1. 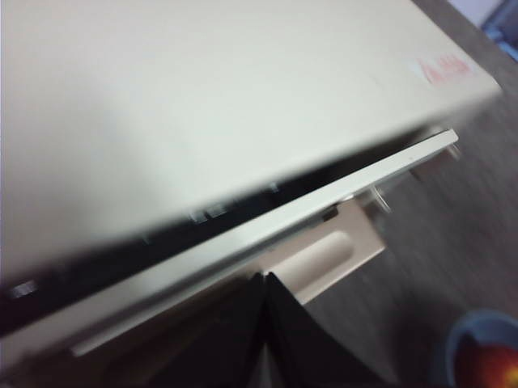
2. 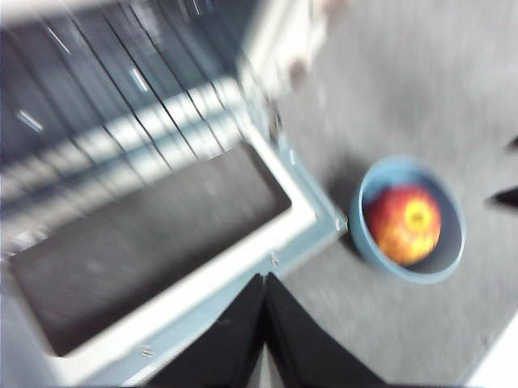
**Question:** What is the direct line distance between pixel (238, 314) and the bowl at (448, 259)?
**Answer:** As the crow flies, pixel (238, 314) to the bowl at (448, 259) is 34.0 cm.

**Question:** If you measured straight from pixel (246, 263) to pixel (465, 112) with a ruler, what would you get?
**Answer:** The estimated distance from pixel (465, 112) to pixel (246, 263) is 42.6 cm.

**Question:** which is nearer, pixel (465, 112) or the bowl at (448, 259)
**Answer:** The nearer to the camera, of pixel (465, 112) and the bowl at (448, 259), is the bowl at (448, 259).

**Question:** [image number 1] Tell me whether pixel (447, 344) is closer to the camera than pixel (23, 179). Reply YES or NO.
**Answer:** NO.

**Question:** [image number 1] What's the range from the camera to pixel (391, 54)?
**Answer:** Pixel (391, 54) is at a depth of 20.3 cm.

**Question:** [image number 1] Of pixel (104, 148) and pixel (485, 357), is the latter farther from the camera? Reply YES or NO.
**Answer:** YES.

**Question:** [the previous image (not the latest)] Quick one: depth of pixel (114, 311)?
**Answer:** Along the camera's viewing axis, pixel (114, 311) is 10.8 cm out.

